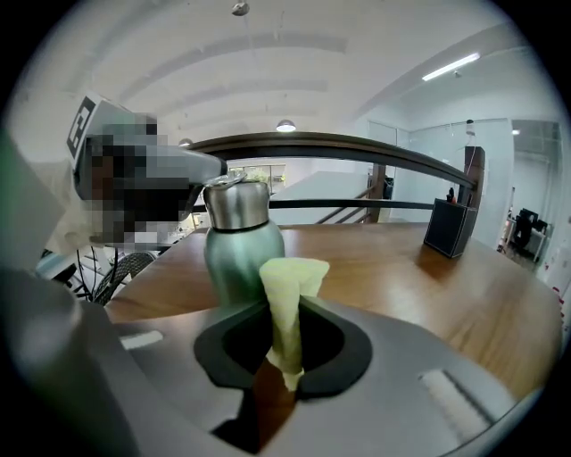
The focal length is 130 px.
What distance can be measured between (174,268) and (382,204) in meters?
0.728

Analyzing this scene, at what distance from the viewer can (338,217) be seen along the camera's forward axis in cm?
224.5

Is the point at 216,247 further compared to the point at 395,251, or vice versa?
the point at 395,251

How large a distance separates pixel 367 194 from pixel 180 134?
737.9 cm

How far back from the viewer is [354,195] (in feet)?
7.030

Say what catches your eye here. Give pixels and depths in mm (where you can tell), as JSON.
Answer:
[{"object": "cloth", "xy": [290, 298]}, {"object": "bottle", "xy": [234, 245], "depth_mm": 101}]

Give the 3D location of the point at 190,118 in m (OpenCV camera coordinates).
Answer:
(-3.501, -4.151, 3.517)

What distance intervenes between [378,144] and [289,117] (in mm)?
5853

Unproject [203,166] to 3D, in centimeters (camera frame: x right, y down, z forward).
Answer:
(-6.6, -5.2, 9.4)

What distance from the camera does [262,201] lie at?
0.342 ft

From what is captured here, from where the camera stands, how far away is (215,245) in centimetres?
10.4

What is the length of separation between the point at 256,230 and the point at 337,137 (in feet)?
1.601

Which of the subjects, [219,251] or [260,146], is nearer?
[219,251]

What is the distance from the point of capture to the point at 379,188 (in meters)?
1.922

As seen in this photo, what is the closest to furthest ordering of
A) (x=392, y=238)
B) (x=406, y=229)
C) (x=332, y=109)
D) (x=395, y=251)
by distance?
1. (x=395, y=251)
2. (x=392, y=238)
3. (x=406, y=229)
4. (x=332, y=109)

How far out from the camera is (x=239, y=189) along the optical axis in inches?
3.57

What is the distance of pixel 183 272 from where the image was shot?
21.3 cm

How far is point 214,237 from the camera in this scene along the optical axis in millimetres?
105
